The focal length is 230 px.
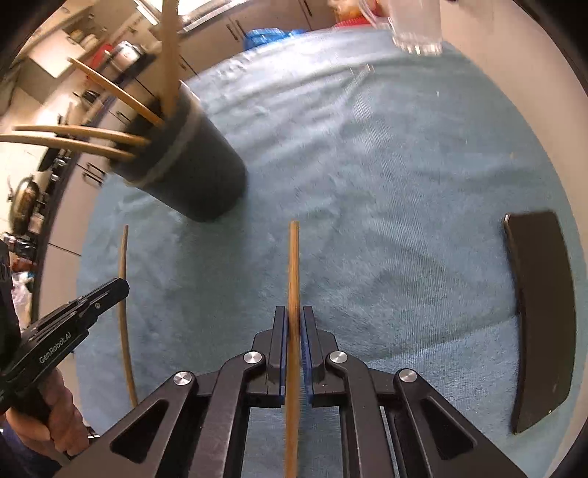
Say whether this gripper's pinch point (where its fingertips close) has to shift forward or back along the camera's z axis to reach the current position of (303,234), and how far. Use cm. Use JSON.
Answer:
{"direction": "forward", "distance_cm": 2.9}

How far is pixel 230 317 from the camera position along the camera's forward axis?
15.8 cm

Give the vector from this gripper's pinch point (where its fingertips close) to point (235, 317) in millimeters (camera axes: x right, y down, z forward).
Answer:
(-41, 10, 27)

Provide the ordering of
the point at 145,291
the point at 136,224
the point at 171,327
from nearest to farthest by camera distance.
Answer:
the point at 171,327, the point at 145,291, the point at 136,224

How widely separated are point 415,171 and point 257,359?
160mm

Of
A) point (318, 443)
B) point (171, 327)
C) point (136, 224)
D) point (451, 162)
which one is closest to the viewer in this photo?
point (318, 443)

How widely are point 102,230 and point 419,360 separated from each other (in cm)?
43.7

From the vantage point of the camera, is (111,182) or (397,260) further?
(111,182)

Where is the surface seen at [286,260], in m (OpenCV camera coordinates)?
(-0.002, 0.005, 0.156)

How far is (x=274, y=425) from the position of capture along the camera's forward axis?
12.3cm

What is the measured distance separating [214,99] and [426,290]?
0.353 m

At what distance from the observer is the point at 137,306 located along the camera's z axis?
197mm

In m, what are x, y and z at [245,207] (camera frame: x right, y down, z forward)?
(-0.037, -0.039, 0.182)

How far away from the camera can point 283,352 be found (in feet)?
0.279

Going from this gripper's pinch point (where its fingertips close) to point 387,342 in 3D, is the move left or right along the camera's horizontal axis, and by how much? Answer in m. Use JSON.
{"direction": "right", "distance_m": 0.058}

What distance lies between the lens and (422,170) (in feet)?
0.458

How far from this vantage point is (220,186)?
16.6cm

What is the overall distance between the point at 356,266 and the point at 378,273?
1.5 cm

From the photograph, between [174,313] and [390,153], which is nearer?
[390,153]

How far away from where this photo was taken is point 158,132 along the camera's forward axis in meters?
0.100

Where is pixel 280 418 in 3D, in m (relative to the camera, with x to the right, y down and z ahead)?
(-0.006, 0.112, 0.123)

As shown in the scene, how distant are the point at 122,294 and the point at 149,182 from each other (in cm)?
10.6

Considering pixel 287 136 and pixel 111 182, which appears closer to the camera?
pixel 287 136

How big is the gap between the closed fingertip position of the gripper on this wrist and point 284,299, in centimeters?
2.1

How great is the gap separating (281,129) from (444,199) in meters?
0.158

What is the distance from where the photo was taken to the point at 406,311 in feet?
0.395

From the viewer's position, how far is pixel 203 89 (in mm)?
297
